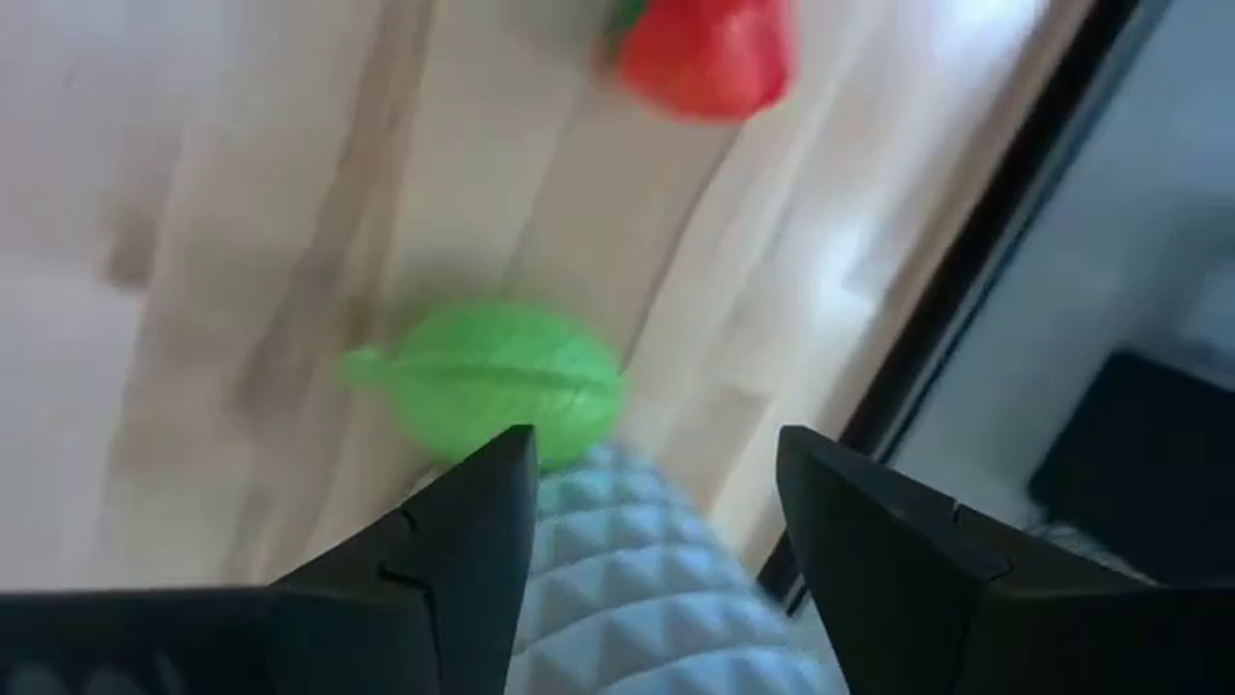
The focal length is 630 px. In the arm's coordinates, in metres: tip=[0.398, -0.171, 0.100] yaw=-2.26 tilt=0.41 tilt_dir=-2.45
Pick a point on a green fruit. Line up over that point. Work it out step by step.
Green fruit: at (498, 365)
Where the gripper would land: (514, 270)
Gap right in the image ≈ -0.015 m
Gap up in the image ≈ -0.013 m
Image right, in the arm's axes = (cos(yaw), sin(yaw)) = (cos(-2.26), sin(-2.26)) = (-0.636, -0.772)
Image up, in the arm's axes = (-sin(yaw), cos(yaw)) = (0.772, -0.636)
Move = gap right * image right + gap up * image up = -0.015 * (-0.636, -0.772) + (-0.013) * (0.772, -0.636) = (0.000, 0.020) m
New position = tip + move = (0.398, -0.171) + (0.000, 0.020) = (0.398, -0.151) m
Distance to move = sqrt(0.000^2 + 0.020^2) = 0.02000 m
Lined up to begin with (within 0.02 m)? 0.02000 >= 0.02, so no
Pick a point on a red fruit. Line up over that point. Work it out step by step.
Red fruit: at (705, 51)
Where the gripper would land: (514, 270)
Gap right in the image ≈ 0.042 m
Gap up in the image ≈ 0.063 m
Image right, in the arm's axes = (cos(yaw), sin(yaw)) = (cos(-2.26), sin(-2.26)) = (-0.636, -0.772)
Image up, in the arm's axes = (-sin(yaw), cos(yaw)) = (0.772, -0.636)
Move = gap right * image right + gap up * image up = 0.042 * (-0.636, -0.772) + 0.063 * (0.772, -0.636) = (0.022, -0.072) m
New position = tip + move = (0.398, -0.171) + (0.022, -0.072) = (0.420, -0.243) m
Distance to move = sqrt(0.022^2 + (-0.072)^2) = 0.075 m
Lined up to begin with (within 0.02 m)? 0.075 >= 0.02, so no
